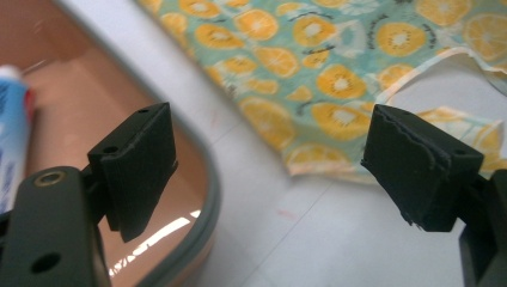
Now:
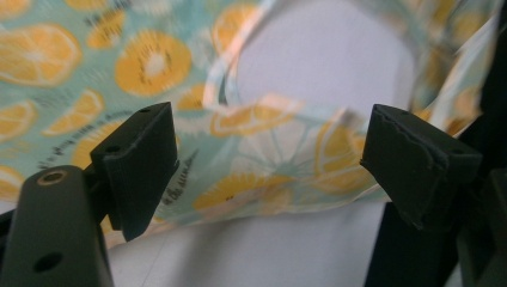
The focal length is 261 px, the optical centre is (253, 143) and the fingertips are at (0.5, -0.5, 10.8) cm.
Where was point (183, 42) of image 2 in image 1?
[360, 77]
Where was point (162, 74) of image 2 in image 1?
[345, 90]
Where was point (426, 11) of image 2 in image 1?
out of view
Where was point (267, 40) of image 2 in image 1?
[415, 91]
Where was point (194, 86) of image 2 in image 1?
[367, 102]
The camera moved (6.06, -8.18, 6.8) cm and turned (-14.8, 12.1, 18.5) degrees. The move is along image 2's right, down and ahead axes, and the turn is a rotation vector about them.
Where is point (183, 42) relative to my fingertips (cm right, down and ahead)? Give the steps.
Same point in image 1: (360, 77)
Lens distortion: small
With the camera's turn undone = (360, 77) rotated by (14.8, -12.1, -18.5) degrees = (271, -20)
Parallax in x = 271 − 183 = 88 px
Pixels from centre = 271 − 253 = 18 px
Depth = (focal length × move right − pixels from centre × move ahead) ÷ parallax = (261 × 6.06 − 18 × 6.8) ÷ 88 = (1581.66 − 122.4) ÷ 88 = 1459.26 ÷ 88 = 16.6 cm
Right of the camera = (x − centre x) × depth ÷ focal length = (183 − 253) × 16.6 ÷ 261 = -4.5 cm
Down from the camera = (y − centre y) × depth ÷ focal length = (42 − 143) × 16.6 ÷ 261 = -6.4 cm
Offset = (right, down, depth) − fingertips = (-4.5, -6.4, 16.6) − (0.5, -0.5, 10.8) = (-5.0, -5.9, 5.8) cm
Would the fingertips close on that exact spot? no
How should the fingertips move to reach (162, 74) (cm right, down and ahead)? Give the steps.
Same point in image 1: (345, 90)
Lens distortion: small
With the camera's turn undone = (345, 90) rotated by (14.8, -12.1, -18.5) degrees = (260, -1)
Parallax in x = 260 − 162 = 98 px
Pixels from centre = 260 − 253 = 7 px
Depth = (focal length × move right − pixels from centre × move ahead) ÷ parallax = (261 × 6.06 − 7 × 6.8) ÷ 98 = (1581.66 − 47.6) ÷ 98 = 1534.06 ÷ 98 = 15.7 cm
Right of the camera = (x − centre x) × depth ÷ focal length = (162 − 253) × 15.7 ÷ 261 = -5.5 cm
Down from the camera = (y − centre y) × depth ÷ focal length = (74 − 143) × 15.7 ÷ 261 = -4.2 cm
Offset = (right, down, depth) − fingertips = (-5.5, -4.2, 15.7) − (0.5, -0.5, 10.8) = (-6.0, -3.7, 4.9) cm
Would the fingertips close on that exact spot? no
